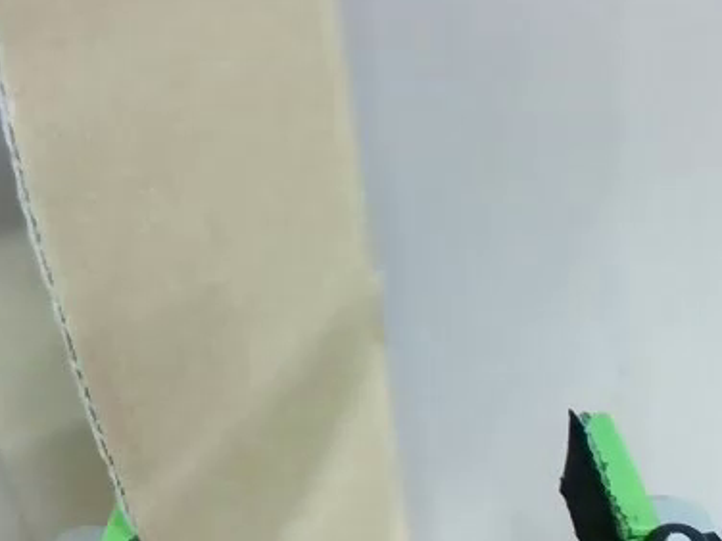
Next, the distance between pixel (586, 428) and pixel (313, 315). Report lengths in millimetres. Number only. 74
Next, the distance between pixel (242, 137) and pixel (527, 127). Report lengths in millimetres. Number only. 268
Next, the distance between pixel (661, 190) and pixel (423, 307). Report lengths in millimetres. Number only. 213
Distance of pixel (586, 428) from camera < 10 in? yes
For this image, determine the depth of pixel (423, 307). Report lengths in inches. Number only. 14
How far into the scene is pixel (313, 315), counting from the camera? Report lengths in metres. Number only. 0.17
